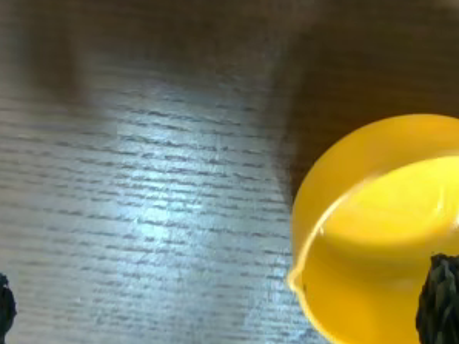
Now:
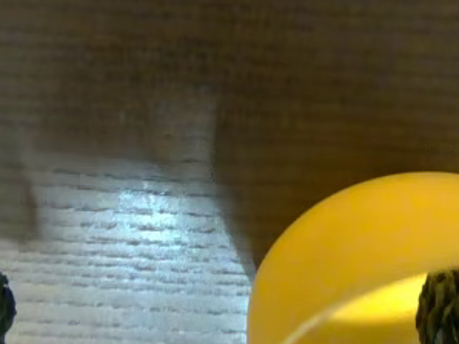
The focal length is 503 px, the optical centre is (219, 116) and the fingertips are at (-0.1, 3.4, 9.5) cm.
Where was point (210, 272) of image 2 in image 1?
[257, 200]
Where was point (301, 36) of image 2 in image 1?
[335, 20]
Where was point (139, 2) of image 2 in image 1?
out of view
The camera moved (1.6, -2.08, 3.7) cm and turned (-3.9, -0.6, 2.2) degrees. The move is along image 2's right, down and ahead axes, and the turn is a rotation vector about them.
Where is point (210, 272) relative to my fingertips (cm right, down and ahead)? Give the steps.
In image 1: (257, 200)
Lens distortion: small
With the camera's turn undone = (257, 200) rotated by (3.9, 0.6, -2.2) degrees = (264, 164)
Shift in y = 164 - 272 = -108 px
Pixels from centre = 164 - 116 = 48 px
Depth = (focal length · move down - pixels from centre · move ahead) / shift = (503 · (-2.08) - 48 · 3.7) / (-108) = (-1046.24 - 177.6) / (-108) = -1223.84 / (-108) = 11.3 cm
Right of the camera = (x - centre x) · depth / focal length = (210 - 219) · 11.3 / 503 = -0.2 cm
Down from the camera = (y - centre y) · depth / focal length = (272 - 116) · 11.3 / 503 = 3.5 cm
From the fingertips = (right, down, depth) - fingertips = (-0.2, 3.5, 11.3) - (-0.1, 3.4, 9.5) = (-0.1, 0.1, 1.8) cm
Between the fingers? no
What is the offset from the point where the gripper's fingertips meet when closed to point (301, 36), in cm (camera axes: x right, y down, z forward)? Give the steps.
In image 1: (335, 20)
Lens distortion: small
With the camera's turn undone = (335, 20) rotated by (3.9, 0.6, -2.2) degrees = (338, -21)
Shift in y = -21 - 36 = -57 px
Pixels from centre = -21 - 116 = -137 px
Depth = (focal length · move down - pixels from centre · move ahead) / shift = (503 · (-2.08) - (-137) · 3.7) / (-57) = (-1046.24 - (-506.9)) / (-57) = -539.34 / (-57) = 9.5 cm
Right of the camera = (x - centre x) · depth / focal length = (301 - 219) · 9.5 / 503 = 1.5 cm
Down from the camera = (y - centre y) · depth / focal length = (36 - 116) · 9.5 / 503 = -1.5 cm
From the fingertips = (right, down, depth) - fingertips = (1.5, -1.5, 9.5) - (-0.1, 3.4, 9.5) = (1.6, -4.9, 0.0) cm
Between the fingers? no
